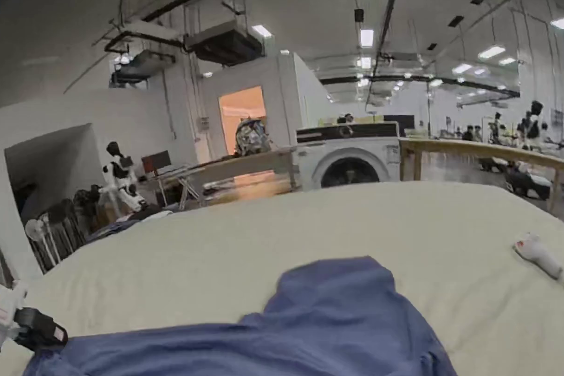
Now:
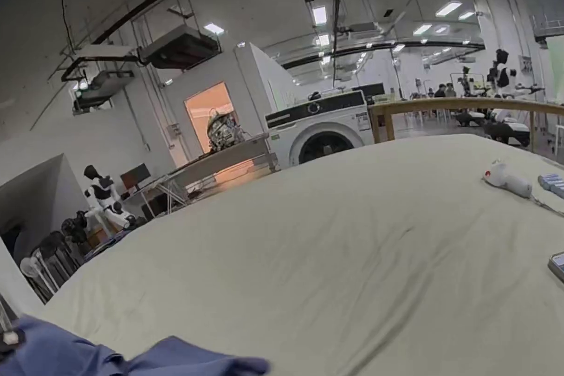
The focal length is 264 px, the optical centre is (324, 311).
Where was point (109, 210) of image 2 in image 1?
[124, 191]
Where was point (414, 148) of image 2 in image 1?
[444, 197]
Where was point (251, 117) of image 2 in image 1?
[280, 127]
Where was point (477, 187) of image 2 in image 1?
[506, 255]
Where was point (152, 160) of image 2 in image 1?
[175, 149]
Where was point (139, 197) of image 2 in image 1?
[155, 183]
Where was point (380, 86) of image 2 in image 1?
[411, 118]
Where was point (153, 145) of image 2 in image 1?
[179, 135]
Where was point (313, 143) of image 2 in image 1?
[338, 166]
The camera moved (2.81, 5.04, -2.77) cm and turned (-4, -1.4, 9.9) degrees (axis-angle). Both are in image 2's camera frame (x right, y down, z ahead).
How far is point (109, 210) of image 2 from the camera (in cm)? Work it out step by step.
Same point in image 1: (124, 191)
Lens distortion: too large to triangulate
Depth by eye ~ 289.8 cm
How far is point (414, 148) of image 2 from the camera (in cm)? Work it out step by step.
Same point in image 1: (444, 197)
Lens distortion: too large to triangulate
Depth by eye ~ 75.5 cm
